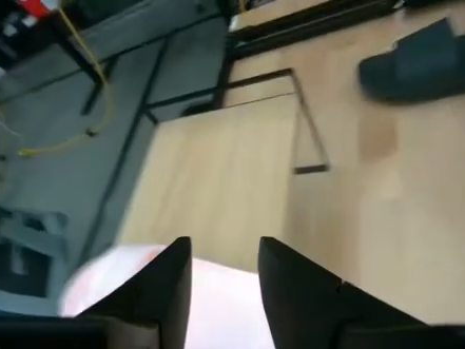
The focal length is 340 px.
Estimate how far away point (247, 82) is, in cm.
67.7
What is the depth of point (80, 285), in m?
0.324
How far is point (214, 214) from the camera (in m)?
0.343
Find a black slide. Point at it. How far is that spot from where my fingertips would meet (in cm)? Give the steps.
Where the fingertips would meet: at (226, 253), depth ≈ 11.0 cm
Black slide: at (441, 64), depth ≈ 42.1 cm
Forward = object depth − fingertip depth = 42.1 − 11.0 = 31.1 cm
Right of the fingertips ≈ 29.8 cm
Down from the fingertips ≈ -18.0 cm
Total distance = √(forward² + right² + down²) = √(31.1² + 29.8² + (-18.0)²) = 46.7 cm
